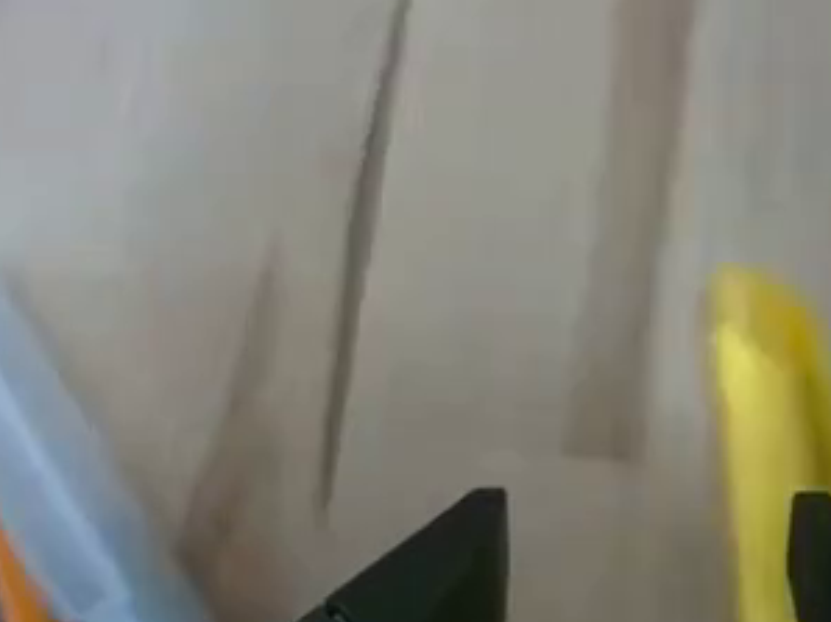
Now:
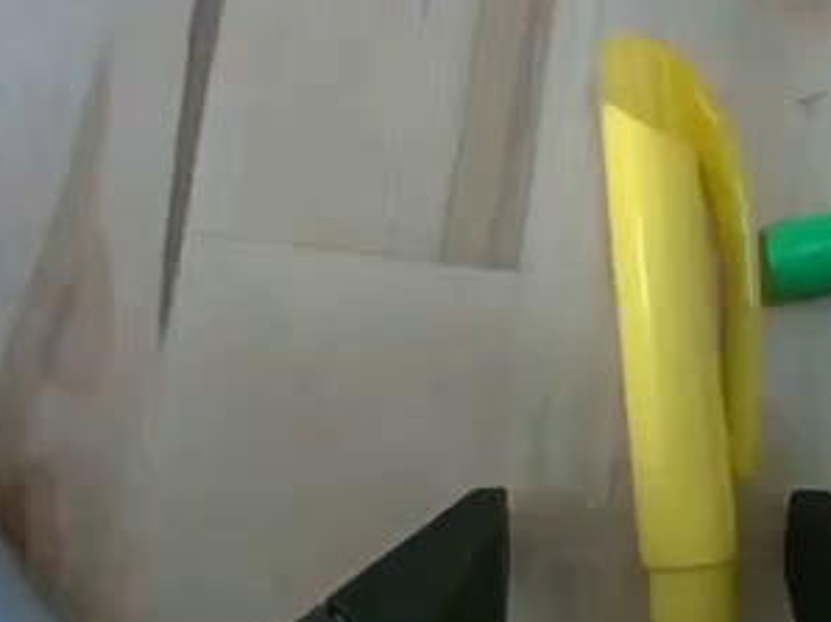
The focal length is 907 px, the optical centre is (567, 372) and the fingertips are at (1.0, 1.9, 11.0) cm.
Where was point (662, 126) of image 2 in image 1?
[769, 351]
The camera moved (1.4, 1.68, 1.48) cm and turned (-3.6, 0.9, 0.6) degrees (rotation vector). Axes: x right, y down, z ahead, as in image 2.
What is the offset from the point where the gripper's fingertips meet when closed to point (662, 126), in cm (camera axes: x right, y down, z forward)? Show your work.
In image 1: (769, 351)
Lens distortion: small
Corrected for the turn = (769, 351) rotated by (3.6, -0.9, -0.6) degrees = (754, 292)
Parallax in y = 292 - 126 = 166 px
Pixels from centre = 292 - 372 = -80 px
Depth = (focal length · move down - pixels from centre · move ahead) / parallax = (907 · 1.68 - (-80) · 1.48) / 166 = (1523.76 - (-118.4)) / 166 = 1642.16 / 166 = 9.9 cm
Right of the camera = (x - centre x) · depth / focal length = (662 - 567) · 9.9 / 907 = 1.0 cm
Down from the camera = (y - centre y) · depth / focal length = (126 - 372) · 9.9 / 907 = -2.7 cm
From the fingertips = (right, down, depth) - fingertips = (1.0, -2.7, 9.9) - (1.0, 1.9, 11.0) = (0.0, -4.6, -1.1) cm
If I closed now, would that point be between the fingertips? no
